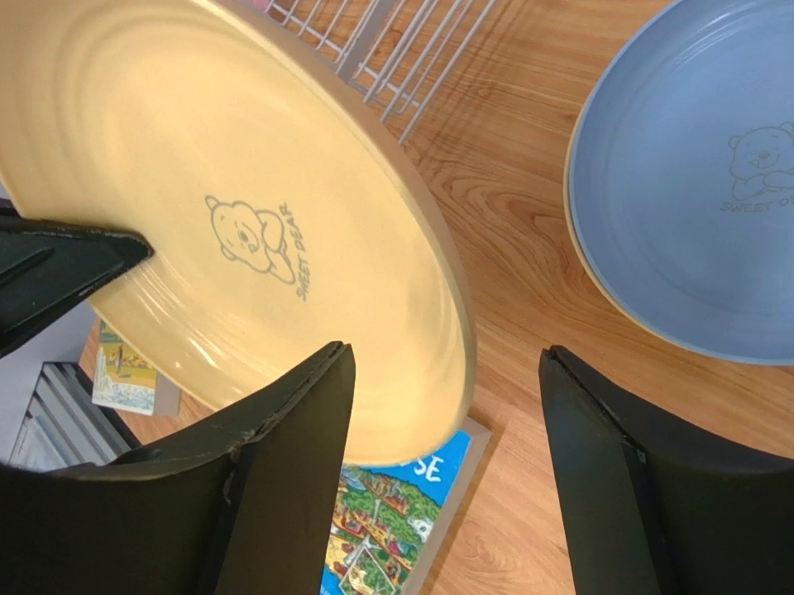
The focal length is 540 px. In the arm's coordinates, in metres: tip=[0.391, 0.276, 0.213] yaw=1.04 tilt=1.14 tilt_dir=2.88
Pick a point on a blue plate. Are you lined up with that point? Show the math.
Blue plate: at (780, 173)
Spot straight below the gripper: (452, 358)
Gap right in the image ≈ 0.095 m
Gap up in the image ≈ 0.100 m
Image right, in the arm's axes = (cos(yaw), sin(yaw)) = (cos(1.04), sin(1.04)) = (0.506, 0.862)
Image up, in the arm's axes = (-sin(yaw), cos(yaw)) = (-0.862, 0.506)
Move = gap right × image right + gap up × image up = 0.095 × (0.506, 0.862) + 0.100 × (-0.862, 0.506) = (-0.038, 0.132) m
Goal = tip + move = (0.391, 0.276) + (-0.038, 0.132) = (0.353, 0.408) m
Length of the move = √((-0.038)² + 0.132²) = 0.137 m
Lined up (within 0.02 m)? 0.137 ≥ 0.02, so no
